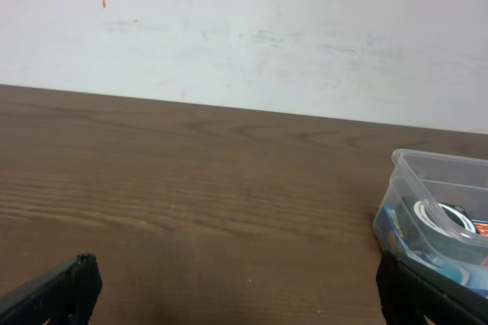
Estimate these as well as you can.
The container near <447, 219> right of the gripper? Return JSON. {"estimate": true}
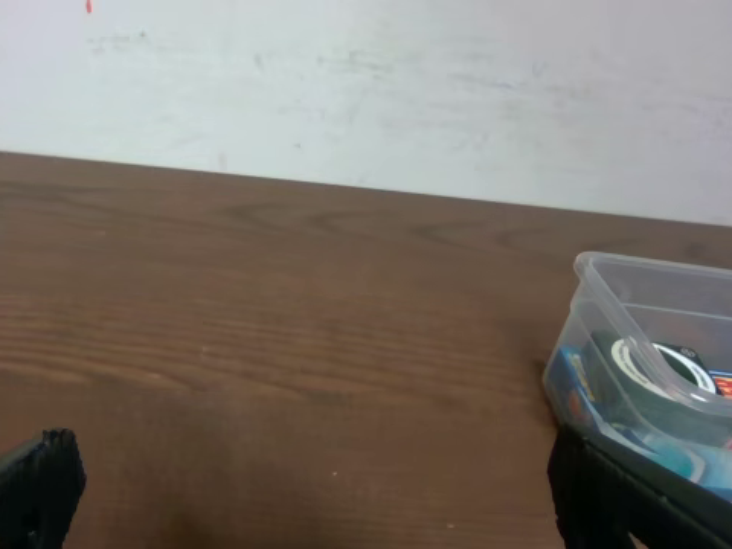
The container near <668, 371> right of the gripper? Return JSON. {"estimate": true}
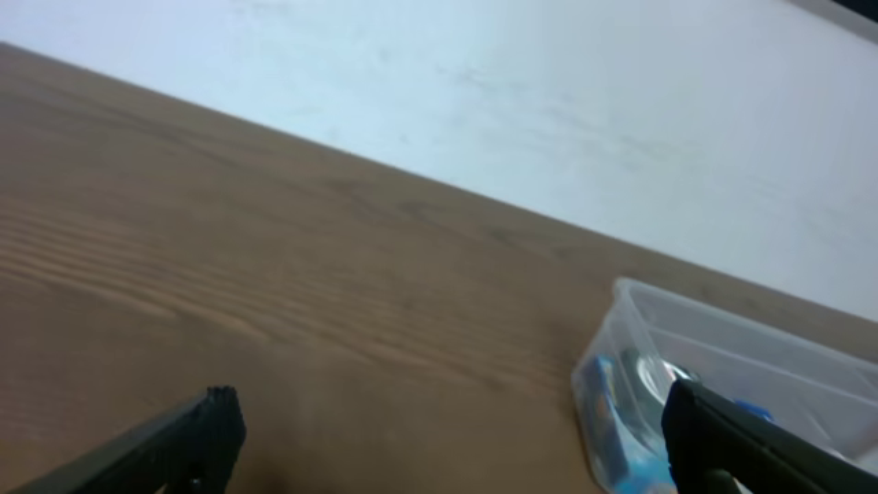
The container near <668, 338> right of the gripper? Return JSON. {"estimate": true}
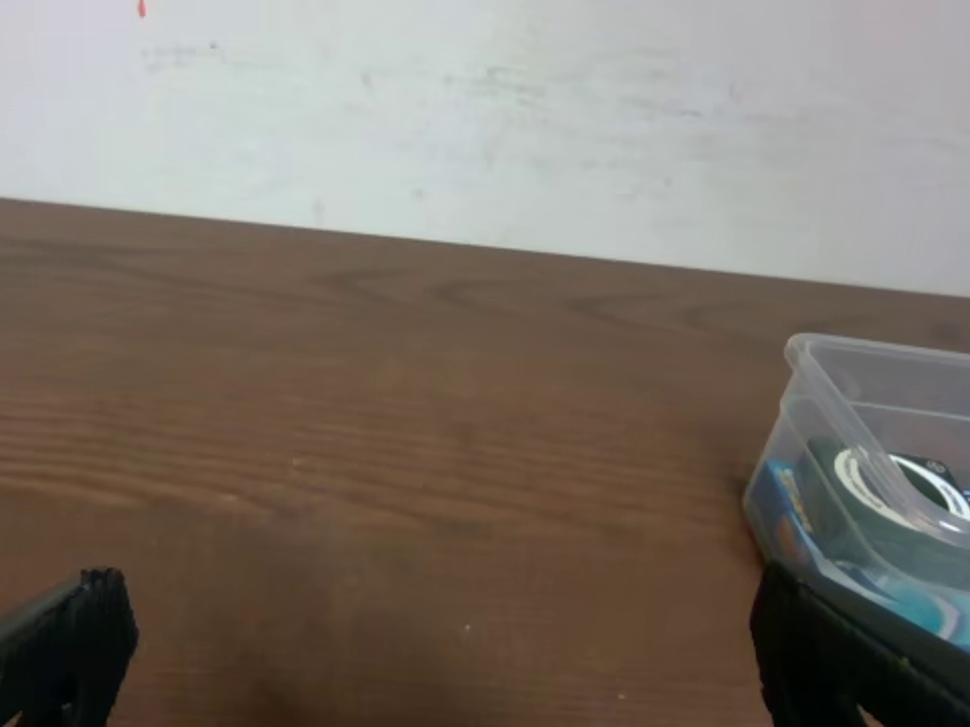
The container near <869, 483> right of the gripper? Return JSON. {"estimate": true}
